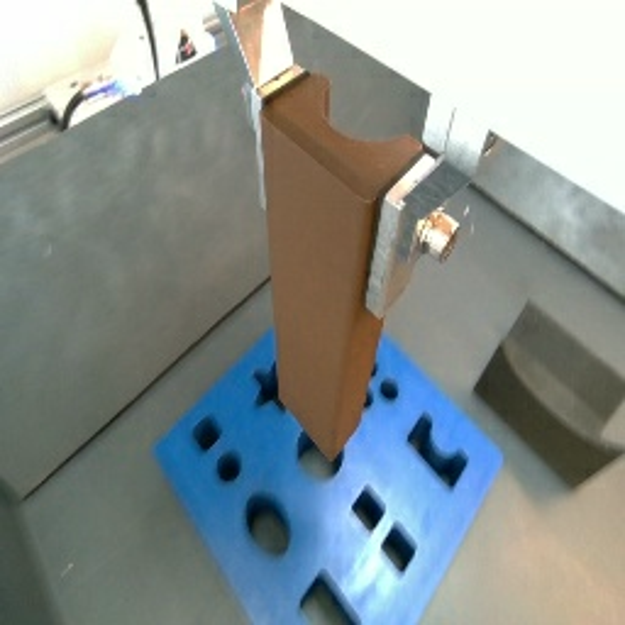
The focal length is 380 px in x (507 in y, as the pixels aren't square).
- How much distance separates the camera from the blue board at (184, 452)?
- It's 33.7cm away.
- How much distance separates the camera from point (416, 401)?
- It's 36.6cm away.
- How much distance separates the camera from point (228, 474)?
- It's 36.2cm away.
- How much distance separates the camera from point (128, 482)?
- It's 37.3cm away.
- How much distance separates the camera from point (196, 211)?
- It's 43.0cm away.
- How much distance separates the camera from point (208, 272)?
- It's 44.3cm away.
